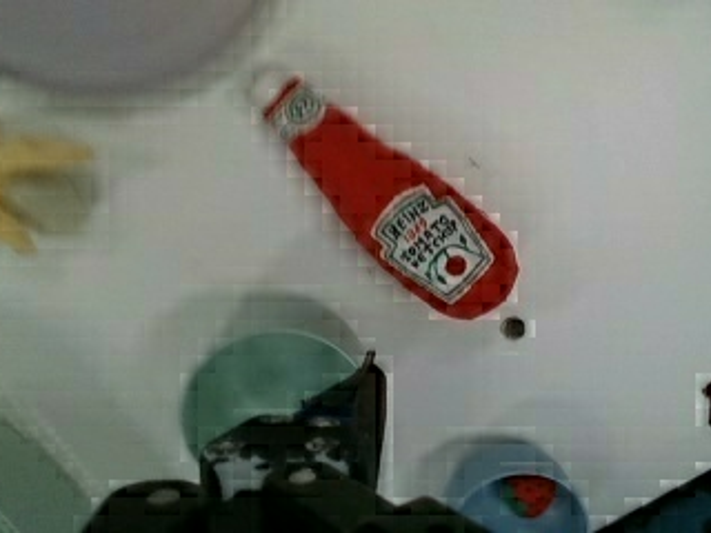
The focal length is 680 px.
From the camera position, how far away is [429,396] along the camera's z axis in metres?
0.426

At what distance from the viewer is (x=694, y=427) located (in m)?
0.412

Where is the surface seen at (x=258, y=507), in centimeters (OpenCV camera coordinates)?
(-1.4, 3.5, 10.3)

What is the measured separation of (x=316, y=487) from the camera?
0.100 metres

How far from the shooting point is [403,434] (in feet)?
1.410

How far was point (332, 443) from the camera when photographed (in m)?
0.117

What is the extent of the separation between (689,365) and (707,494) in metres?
0.079

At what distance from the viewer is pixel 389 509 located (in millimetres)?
88

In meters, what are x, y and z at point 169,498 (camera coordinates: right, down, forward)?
(-0.025, 0.032, 0.098)

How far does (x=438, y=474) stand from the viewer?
0.430 meters

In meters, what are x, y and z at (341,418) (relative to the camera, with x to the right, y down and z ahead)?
(-0.003, 0.028, 0.127)

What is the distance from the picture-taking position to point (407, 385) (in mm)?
426

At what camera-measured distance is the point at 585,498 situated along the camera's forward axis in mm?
420
